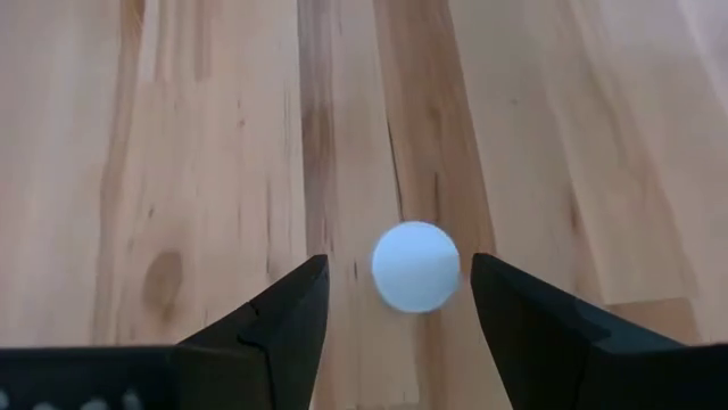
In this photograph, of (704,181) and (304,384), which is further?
(704,181)

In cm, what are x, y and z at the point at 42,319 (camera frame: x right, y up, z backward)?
(-14.6, -5.1, -16.2)

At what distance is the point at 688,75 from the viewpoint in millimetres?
203

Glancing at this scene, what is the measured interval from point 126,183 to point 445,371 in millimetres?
175

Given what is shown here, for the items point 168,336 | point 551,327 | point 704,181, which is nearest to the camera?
point 551,327

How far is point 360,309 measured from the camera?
16.5 cm

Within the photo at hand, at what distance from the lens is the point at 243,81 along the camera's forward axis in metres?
0.199

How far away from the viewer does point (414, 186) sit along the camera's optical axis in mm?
182

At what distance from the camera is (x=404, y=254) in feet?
0.356

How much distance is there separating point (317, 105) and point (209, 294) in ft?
0.352

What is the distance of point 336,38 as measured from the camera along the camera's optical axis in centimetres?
20.8

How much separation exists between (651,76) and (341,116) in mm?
173

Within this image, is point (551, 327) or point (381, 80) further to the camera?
point (381, 80)

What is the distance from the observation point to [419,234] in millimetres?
110

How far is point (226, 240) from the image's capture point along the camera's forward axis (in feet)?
0.568

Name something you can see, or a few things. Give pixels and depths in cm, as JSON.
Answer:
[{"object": "round white cap", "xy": [416, 265], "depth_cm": 10.7}]

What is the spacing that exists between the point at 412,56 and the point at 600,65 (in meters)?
0.105

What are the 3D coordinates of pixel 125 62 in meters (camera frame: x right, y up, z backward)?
(-0.136, 0.079, -0.202)
